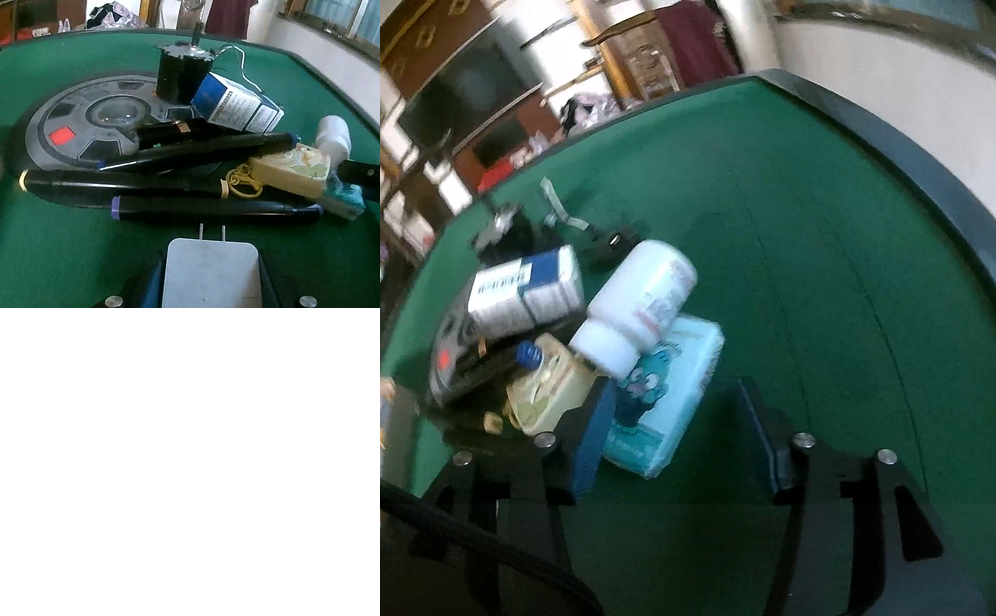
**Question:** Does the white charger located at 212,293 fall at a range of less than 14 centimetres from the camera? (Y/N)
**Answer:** Y

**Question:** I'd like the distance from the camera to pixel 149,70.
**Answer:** 31.2 centimetres

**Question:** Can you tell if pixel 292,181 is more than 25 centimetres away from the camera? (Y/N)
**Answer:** N

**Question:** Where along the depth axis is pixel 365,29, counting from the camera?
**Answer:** 99.1 centimetres

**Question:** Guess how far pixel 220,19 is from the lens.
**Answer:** 99.7 centimetres

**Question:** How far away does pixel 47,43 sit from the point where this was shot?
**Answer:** 42.0 centimetres

